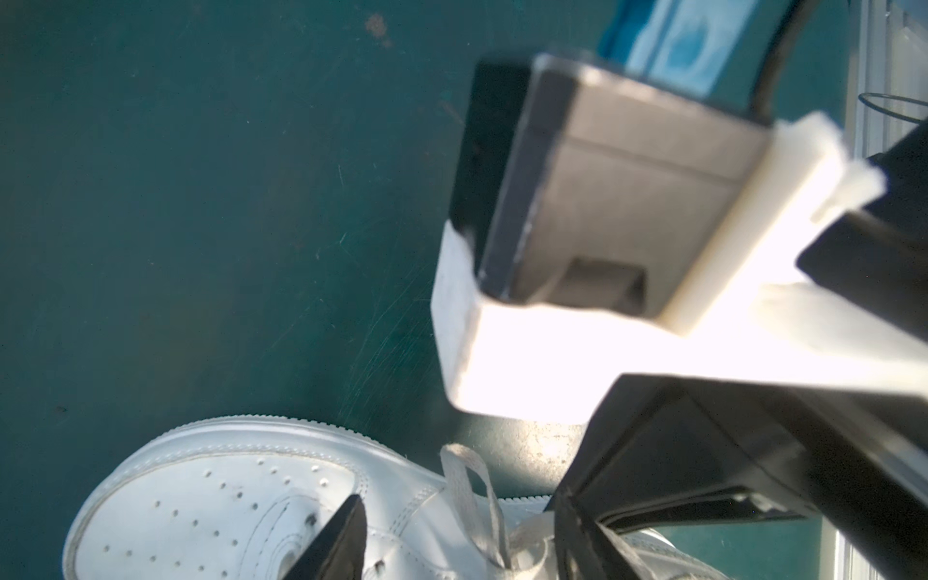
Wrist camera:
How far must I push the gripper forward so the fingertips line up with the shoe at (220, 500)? Close to 0.6 inches.
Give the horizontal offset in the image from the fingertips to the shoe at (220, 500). Estimate: 3.3 inches left.
